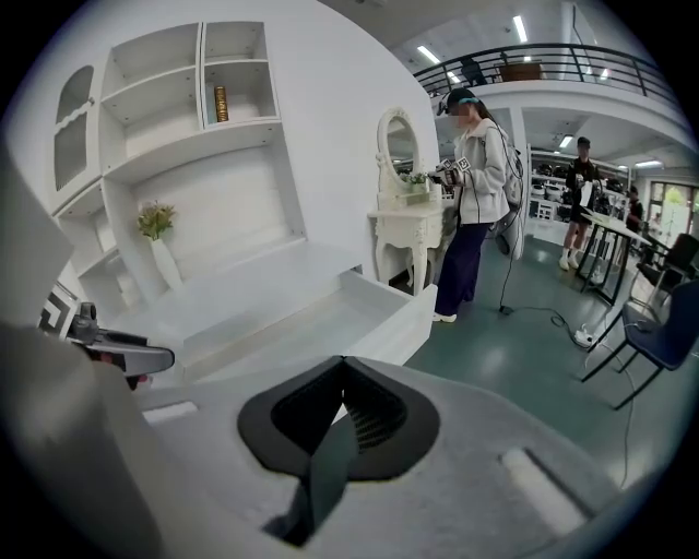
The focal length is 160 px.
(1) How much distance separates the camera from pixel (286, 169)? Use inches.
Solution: 23.8 in
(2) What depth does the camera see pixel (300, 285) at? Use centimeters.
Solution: 36.3 cm
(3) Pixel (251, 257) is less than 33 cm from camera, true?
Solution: nope
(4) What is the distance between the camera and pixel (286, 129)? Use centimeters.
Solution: 50.2 cm
